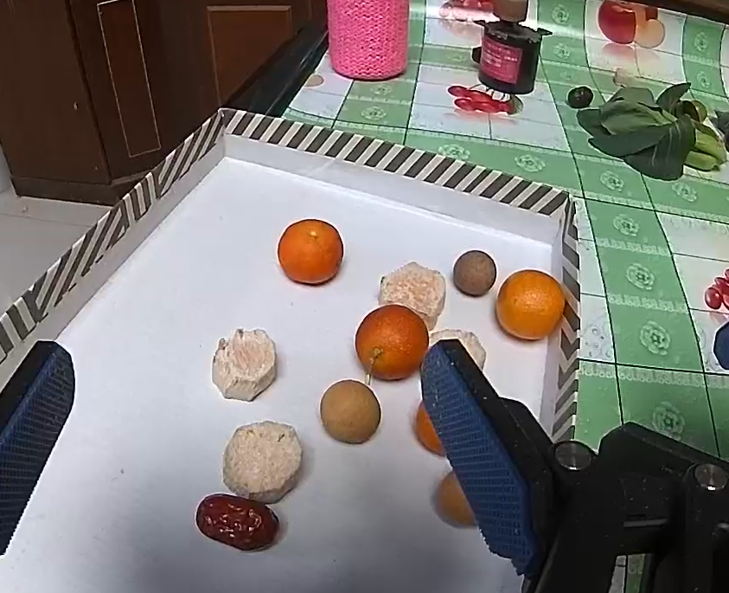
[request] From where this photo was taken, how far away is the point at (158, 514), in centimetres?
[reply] 17.7
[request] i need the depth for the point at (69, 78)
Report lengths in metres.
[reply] 1.167
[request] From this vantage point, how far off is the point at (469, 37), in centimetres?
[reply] 54.0
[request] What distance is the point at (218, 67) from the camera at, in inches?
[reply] 51.2
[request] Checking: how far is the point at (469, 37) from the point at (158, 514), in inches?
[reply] 21.7
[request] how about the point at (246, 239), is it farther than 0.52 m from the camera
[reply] No.
